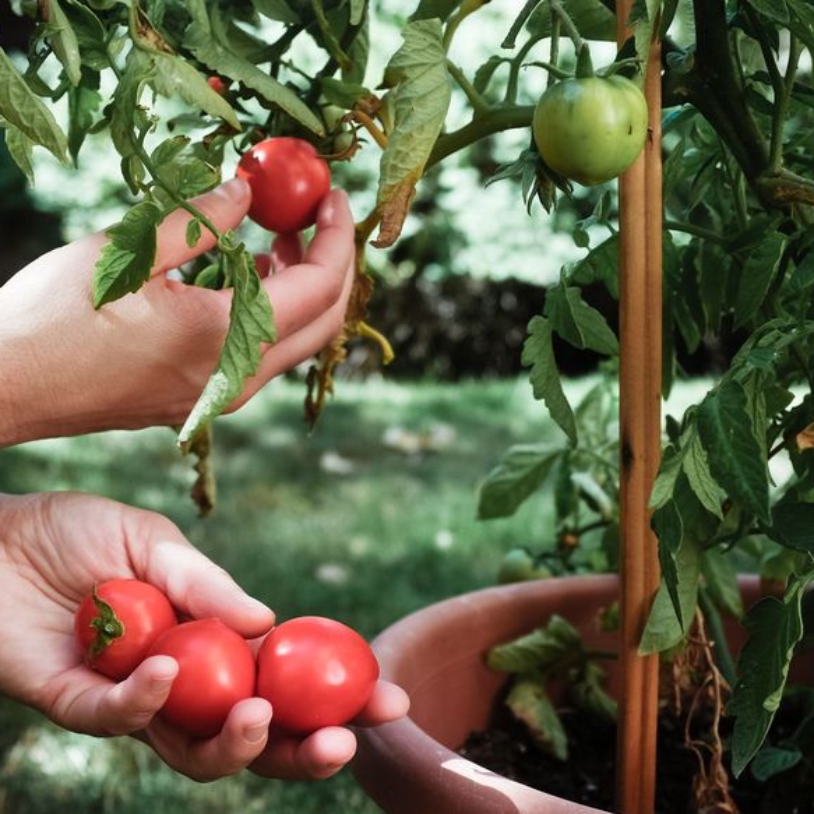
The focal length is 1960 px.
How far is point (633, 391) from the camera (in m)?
0.96
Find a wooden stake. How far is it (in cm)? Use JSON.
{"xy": [638, 444], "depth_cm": 96.9}
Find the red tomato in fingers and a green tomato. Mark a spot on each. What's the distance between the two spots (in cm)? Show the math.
Red tomato in fingers: pixel (314, 673), depth: about 96.8 cm
Green tomato: pixel (591, 127), depth: about 83.3 cm
Difference in the image plane: about 28.2 cm
Depth difference = 96.8 - 83.3 = 13.5 cm
Straight-line distance = sqrt(difference in the image plane^2 + depth difference^2) = sqrt(28.2^2 + 13.5^2) = 31.3 cm
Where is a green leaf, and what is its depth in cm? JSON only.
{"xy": [412, 122], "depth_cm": 84.4}
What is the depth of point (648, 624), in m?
0.96
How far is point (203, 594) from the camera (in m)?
1.04
